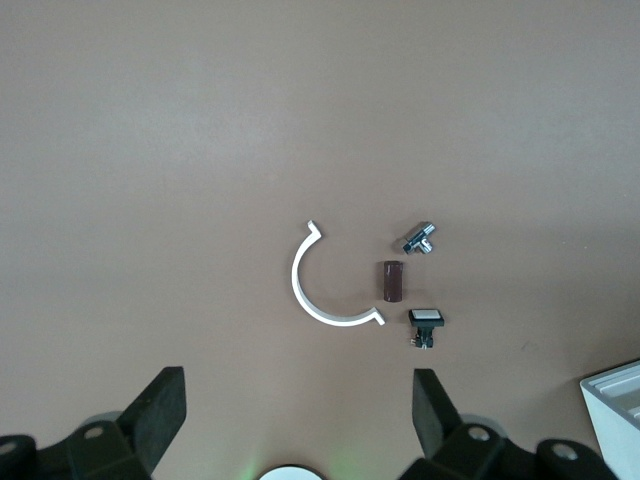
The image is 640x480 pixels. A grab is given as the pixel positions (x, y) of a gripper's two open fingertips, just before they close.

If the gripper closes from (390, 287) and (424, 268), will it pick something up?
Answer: No

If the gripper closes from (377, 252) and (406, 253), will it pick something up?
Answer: No

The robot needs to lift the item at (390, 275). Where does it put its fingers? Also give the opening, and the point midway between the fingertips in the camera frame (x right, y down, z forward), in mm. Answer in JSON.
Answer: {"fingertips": [[376, 279], [406, 279]], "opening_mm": 47, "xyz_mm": [108, 56, 618]}

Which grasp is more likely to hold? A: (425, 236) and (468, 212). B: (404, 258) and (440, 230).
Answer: B

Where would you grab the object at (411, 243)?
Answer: [[409, 227], [431, 254]]

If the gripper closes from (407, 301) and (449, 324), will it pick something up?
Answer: No

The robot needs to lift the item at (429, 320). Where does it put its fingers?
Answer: [[406, 328], [448, 319]]

